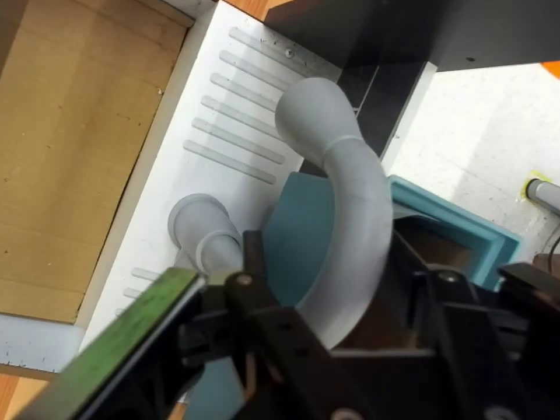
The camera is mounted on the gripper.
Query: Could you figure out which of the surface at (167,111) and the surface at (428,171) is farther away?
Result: the surface at (428,171)
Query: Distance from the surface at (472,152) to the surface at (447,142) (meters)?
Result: 0.082 m
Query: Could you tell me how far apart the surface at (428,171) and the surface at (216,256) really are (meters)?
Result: 0.847 m
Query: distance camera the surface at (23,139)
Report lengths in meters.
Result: 0.362 m
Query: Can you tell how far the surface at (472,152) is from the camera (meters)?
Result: 1.044 m
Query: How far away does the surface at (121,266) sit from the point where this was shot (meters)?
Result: 0.334 m
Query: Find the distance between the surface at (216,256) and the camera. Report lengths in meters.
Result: 0.260 m
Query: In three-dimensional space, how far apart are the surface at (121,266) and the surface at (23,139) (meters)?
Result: 0.149 m
